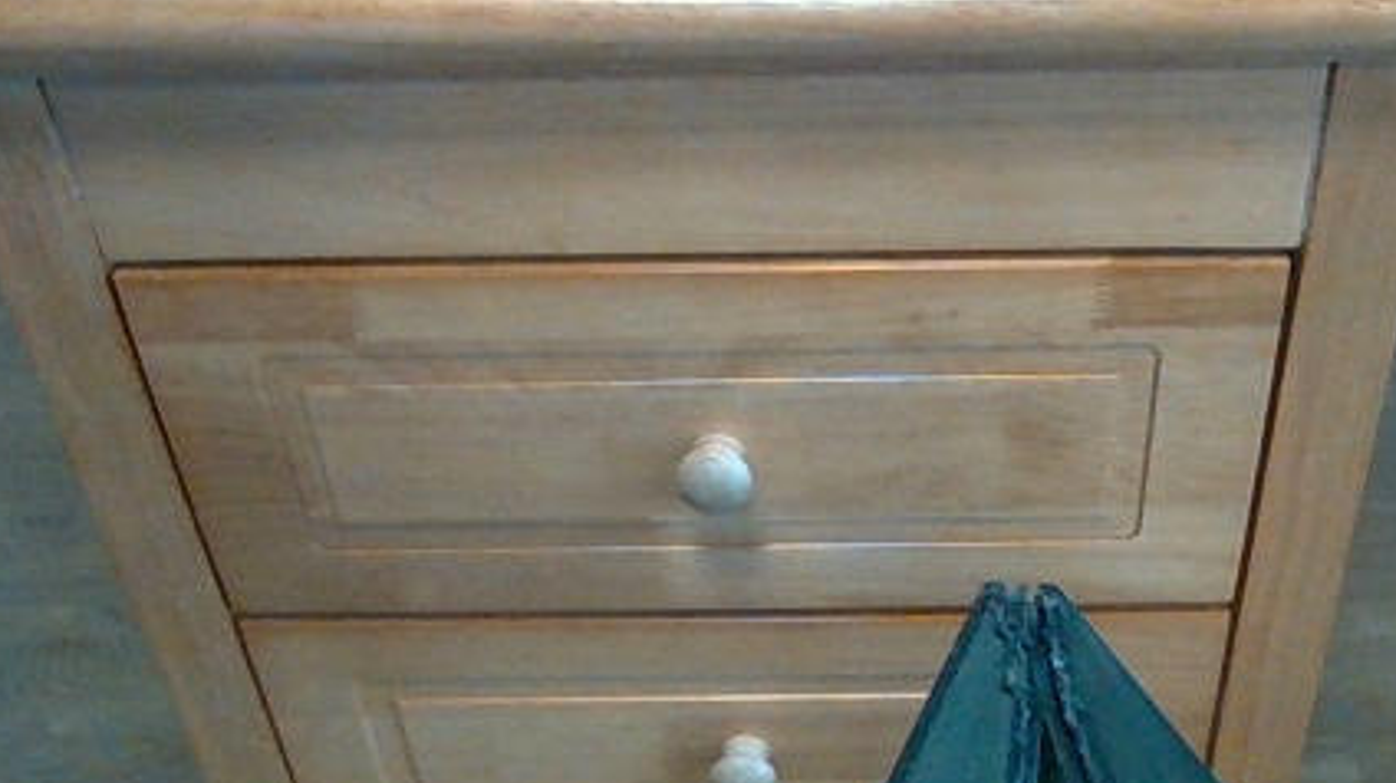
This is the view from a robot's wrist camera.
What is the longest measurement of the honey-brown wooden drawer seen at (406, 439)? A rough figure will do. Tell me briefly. About 369 millimeters.
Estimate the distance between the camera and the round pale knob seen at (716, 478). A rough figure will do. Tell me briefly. Looks like 430 millimeters.
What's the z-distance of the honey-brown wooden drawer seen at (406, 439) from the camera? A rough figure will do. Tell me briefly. 442 millimeters or so.
